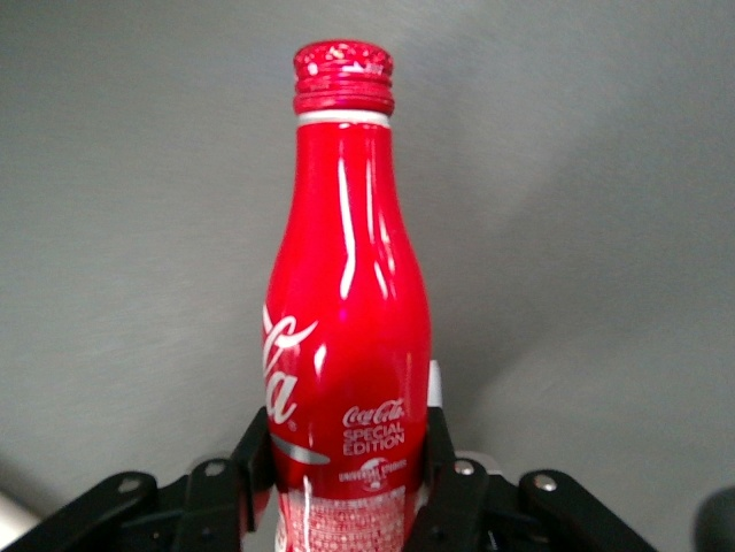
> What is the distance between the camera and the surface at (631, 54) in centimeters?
16.6
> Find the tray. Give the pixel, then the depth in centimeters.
No tray visible
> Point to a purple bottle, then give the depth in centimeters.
Not in frame
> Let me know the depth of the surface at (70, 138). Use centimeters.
17.3
